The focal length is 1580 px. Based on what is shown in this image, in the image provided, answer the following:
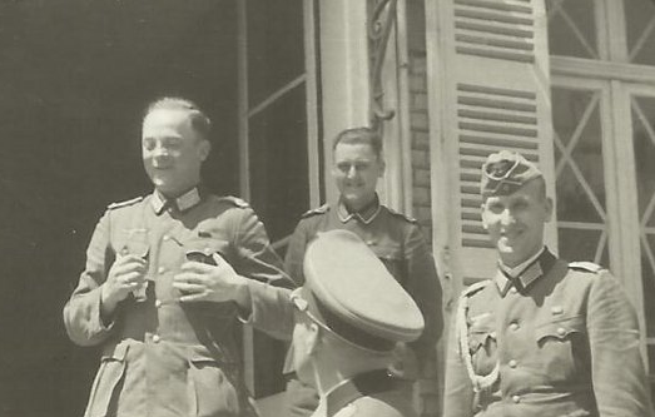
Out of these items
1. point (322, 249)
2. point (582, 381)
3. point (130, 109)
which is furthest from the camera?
point (130, 109)

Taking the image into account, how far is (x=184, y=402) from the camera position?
15.1ft

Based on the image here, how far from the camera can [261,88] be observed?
717 cm

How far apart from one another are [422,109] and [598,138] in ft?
3.39

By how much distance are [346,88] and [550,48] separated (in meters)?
1.28

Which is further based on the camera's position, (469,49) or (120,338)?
(469,49)

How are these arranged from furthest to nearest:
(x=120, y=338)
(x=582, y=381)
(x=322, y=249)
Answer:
(x=120, y=338)
(x=582, y=381)
(x=322, y=249)

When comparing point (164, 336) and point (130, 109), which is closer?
point (164, 336)

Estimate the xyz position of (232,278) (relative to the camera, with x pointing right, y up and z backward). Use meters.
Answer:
(-0.28, -0.21, -4.62)

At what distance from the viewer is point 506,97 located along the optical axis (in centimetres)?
671

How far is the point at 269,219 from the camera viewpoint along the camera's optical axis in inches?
274

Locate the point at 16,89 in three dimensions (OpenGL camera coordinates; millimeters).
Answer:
(-1726, 660, -8788)

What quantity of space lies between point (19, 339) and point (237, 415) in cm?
420

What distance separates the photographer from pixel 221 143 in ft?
24.1

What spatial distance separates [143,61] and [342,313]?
19.2 feet

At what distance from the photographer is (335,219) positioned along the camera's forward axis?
536cm

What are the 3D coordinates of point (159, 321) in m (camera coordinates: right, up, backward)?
(-0.51, -0.34, -4.74)

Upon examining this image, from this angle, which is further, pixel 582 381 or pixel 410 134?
pixel 410 134

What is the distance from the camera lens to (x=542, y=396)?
4059 mm

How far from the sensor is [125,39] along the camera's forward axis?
28.2 ft

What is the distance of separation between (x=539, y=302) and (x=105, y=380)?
4.47 feet

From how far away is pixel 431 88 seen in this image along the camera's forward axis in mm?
6559

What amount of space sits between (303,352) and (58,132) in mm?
5902
